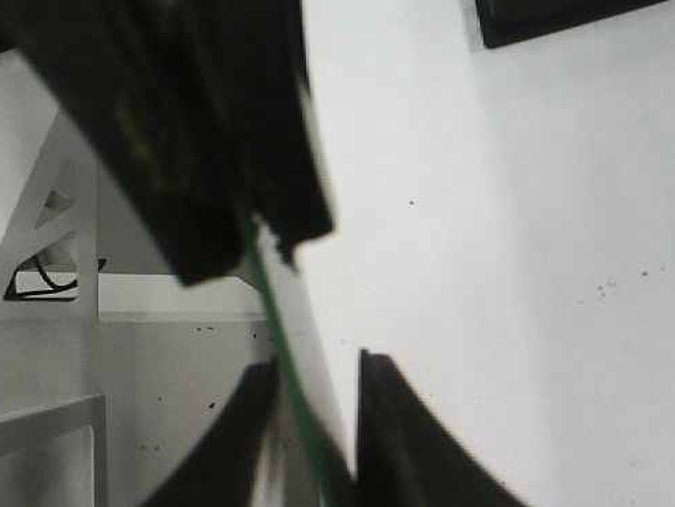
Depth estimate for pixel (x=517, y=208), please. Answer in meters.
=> Approximately 0.285 meters.
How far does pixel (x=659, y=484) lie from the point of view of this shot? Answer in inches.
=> Somewhere near 9.6 inches.
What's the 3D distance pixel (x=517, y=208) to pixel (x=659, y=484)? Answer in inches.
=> The distance is about 4.4 inches.
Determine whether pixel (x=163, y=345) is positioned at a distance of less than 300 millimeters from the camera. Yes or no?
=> No.
